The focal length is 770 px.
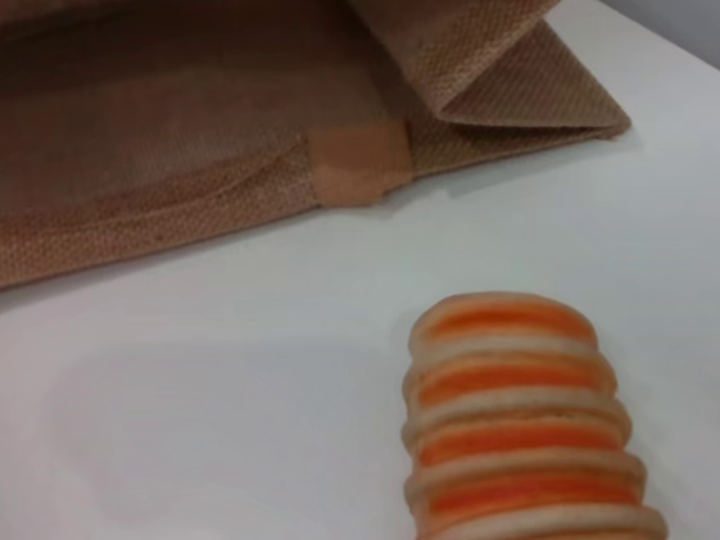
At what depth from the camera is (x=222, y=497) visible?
227 mm

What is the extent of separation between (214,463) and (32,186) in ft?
0.442

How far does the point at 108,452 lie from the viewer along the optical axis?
236mm

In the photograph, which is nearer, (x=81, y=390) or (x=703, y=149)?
(x=81, y=390)

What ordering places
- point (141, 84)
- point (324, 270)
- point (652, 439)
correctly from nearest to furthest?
point (652, 439) → point (324, 270) → point (141, 84)

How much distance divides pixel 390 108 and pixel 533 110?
57 mm

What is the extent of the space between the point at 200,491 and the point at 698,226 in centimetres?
19.4

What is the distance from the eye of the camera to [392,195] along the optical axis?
0.963 feet

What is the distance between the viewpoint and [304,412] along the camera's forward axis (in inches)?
9.50

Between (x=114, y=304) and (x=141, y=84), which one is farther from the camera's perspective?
(x=141, y=84)

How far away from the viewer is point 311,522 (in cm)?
22.1

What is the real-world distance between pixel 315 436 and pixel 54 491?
0.250 feet

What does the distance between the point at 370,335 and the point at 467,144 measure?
93mm

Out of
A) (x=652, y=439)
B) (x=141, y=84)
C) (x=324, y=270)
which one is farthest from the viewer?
(x=141, y=84)

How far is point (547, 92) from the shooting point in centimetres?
31.0

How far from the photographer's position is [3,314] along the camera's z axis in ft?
0.875

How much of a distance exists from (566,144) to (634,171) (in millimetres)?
28

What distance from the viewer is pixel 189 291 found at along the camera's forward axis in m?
0.270

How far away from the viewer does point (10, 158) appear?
0.306 meters

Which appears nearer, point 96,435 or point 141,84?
point 96,435

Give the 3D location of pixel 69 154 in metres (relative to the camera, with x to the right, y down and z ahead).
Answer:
(-0.112, -0.045, 0.307)

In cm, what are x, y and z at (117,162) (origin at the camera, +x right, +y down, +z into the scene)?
(-9.3, -4.1, 30.3)

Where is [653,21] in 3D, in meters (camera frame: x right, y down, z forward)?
(0.141, -0.120, 0.373)
